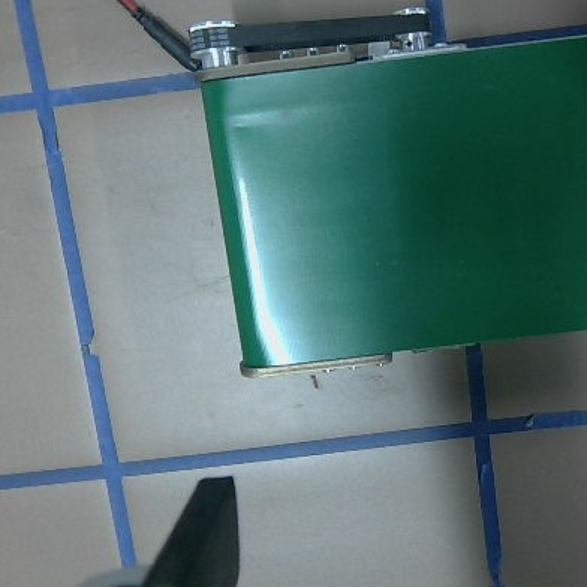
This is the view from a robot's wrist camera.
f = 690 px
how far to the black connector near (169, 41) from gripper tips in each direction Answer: Left 5.6 inches / up 5.7 inches / forward 10.3 inches
